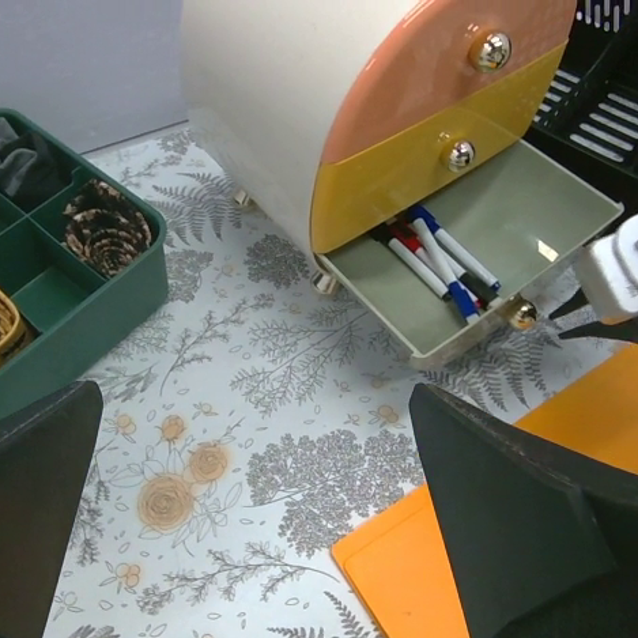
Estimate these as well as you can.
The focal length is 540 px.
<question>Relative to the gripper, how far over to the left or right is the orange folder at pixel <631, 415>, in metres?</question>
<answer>Approximately 0.29 metres right.</answer>
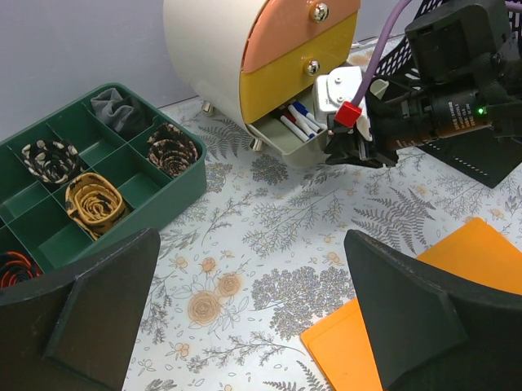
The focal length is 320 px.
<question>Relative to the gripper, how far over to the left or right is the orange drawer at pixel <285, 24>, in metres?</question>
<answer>Approximately 0.04 metres right.</answer>
